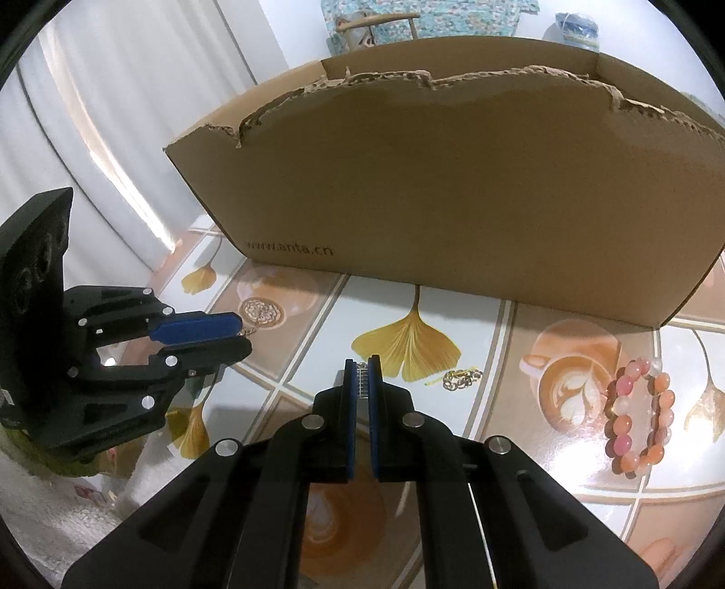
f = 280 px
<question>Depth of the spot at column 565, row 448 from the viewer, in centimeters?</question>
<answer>I'd say 8.1 centimeters.</answer>
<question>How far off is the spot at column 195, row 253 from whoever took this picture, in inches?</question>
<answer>Around 9.9 inches.</answer>
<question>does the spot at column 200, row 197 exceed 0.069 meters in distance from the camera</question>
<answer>yep</answer>
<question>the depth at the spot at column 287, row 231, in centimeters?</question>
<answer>The spot at column 287, row 231 sits about 15.2 centimeters away.</answer>
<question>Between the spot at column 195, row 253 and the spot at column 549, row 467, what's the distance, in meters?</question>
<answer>My estimate is 0.324 meters.</answer>
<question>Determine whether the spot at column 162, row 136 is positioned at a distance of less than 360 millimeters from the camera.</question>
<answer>nope</answer>
